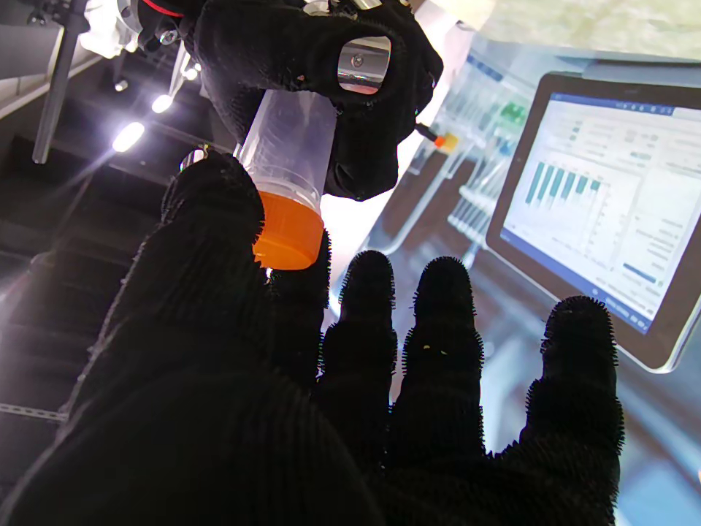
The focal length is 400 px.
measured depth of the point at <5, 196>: 12.4 feet
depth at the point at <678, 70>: 2.0 feet
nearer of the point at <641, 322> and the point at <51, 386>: The point at <641, 322>
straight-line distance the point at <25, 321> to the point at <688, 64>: 12.1 feet
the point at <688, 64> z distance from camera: 2.0 feet
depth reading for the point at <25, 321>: 9.2 feet
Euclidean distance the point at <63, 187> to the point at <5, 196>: 1.7 feet
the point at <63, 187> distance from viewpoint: 13.7 feet
